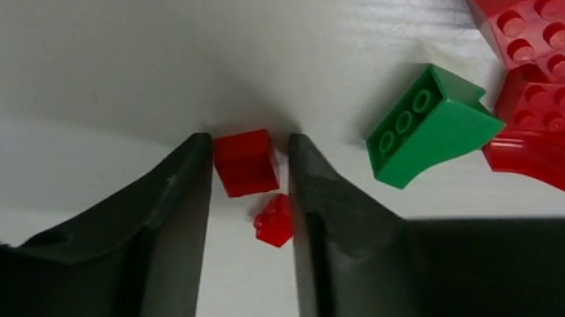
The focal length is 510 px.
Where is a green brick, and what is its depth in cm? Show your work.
Pixel: (427, 125)
Edge pixels: (406, 93), (444, 160)
Span in the image = √((444 − 406)² + (160 − 93)²) = 77 px
Physical span ≈ 2.1 cm
Depth = focal length × physical span ÷ span in the image = 510 × 2.1 ÷ 77 = 13.9 cm
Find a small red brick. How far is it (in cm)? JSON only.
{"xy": [244, 163], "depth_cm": 14.6}
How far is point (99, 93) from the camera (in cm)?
14.2
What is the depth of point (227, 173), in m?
0.149
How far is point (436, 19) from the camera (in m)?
0.128
